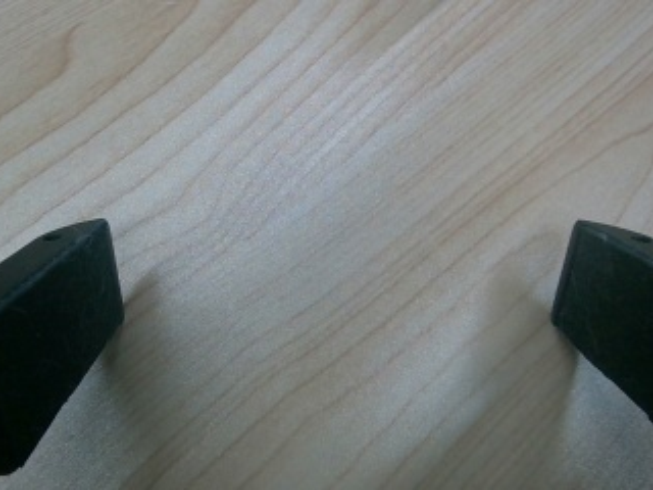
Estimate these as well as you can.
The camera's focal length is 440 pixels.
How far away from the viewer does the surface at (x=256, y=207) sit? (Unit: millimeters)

Approx. 105 mm.

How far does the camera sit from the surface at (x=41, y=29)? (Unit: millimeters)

Approx. 120 mm.

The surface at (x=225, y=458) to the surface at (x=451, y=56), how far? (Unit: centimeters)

Approx. 11.7 cm.

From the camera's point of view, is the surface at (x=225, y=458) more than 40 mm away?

Yep.

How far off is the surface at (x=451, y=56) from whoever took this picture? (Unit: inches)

Approx. 4.9 in.

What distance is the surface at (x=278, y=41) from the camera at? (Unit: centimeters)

Approx. 12.4 cm.

